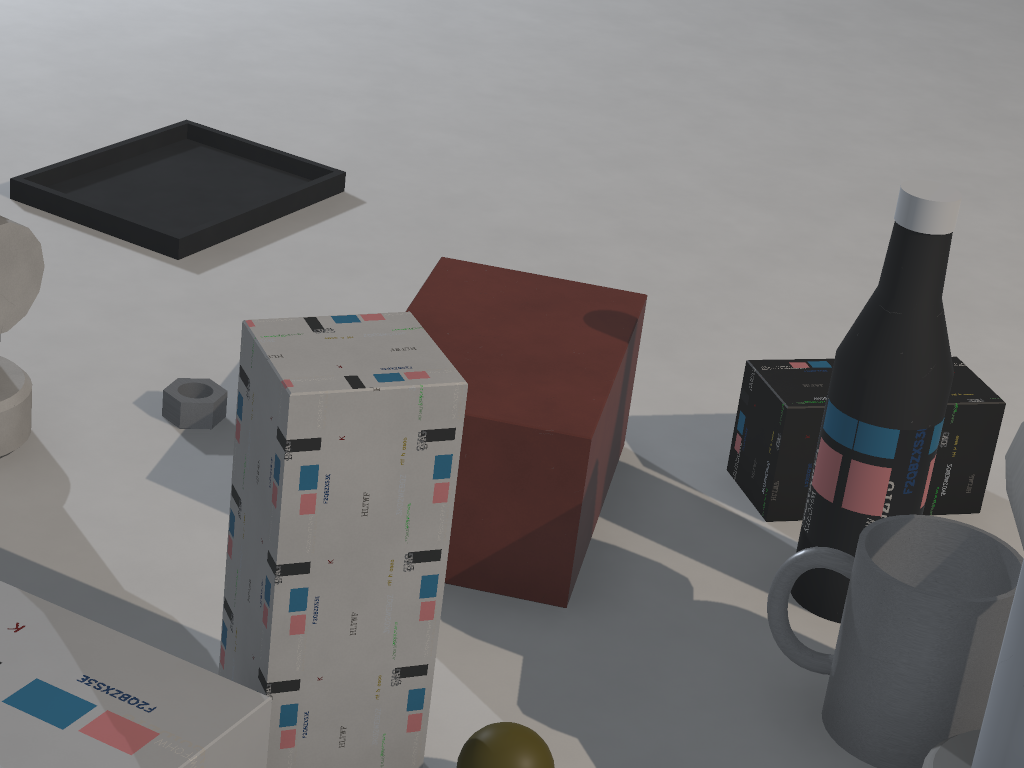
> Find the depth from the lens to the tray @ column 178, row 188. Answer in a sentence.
From where the picture was taken, the tray @ column 178, row 188 is about 1.56 meters away.
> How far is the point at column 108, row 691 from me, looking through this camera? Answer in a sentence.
Relative to the camera, the point at column 108, row 691 sits at a depth of 0.86 meters.
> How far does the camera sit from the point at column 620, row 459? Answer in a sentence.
In camera coordinates, the point at column 620, row 459 has a depth of 1.25 meters.
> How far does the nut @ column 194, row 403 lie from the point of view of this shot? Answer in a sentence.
The distance from the camera to the nut @ column 194, row 403 is 1.21 meters.
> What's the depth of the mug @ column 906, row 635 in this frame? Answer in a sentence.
The range from the camera to the mug @ column 906, row 635 is 0.96 meters.
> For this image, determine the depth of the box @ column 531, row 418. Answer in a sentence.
The photo places the box @ column 531, row 418 at a depth of 1.06 meters.
